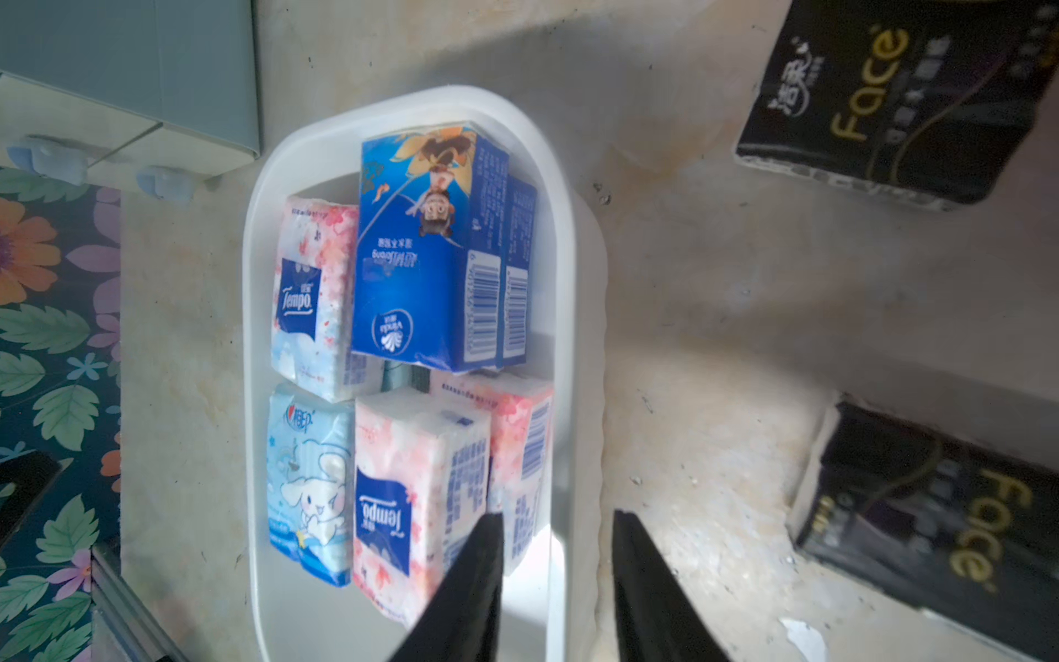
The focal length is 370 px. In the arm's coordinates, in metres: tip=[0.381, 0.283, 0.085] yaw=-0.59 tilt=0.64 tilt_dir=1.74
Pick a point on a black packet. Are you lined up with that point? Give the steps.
Black packet: at (928, 516)
Where the gripper would land, going straight down: (562, 514)
Gap right in the image ~ 0.088 m
Gap up in the image ~ 0.005 m
Image right, in the arm's axes = (cos(yaw), sin(yaw)) = (cos(-0.59), sin(-0.59)) = (0.831, -0.556)
Image up, in the arm's axes = (-sin(yaw), cos(yaw)) = (0.556, 0.831)
Move = gap right * image right + gap up * image up = 0.088 * (0.831, -0.556) + 0.005 * (0.556, 0.831) = (0.076, -0.045) m
New position = tip + move = (0.381, 0.283) + (0.076, -0.045) = (0.457, 0.238) m
Length of the move = sqrt(0.076**2 + (-0.045)**2) = 0.088 m
Lined up (within 0.02 m)? 0.088 >= 0.02, so no
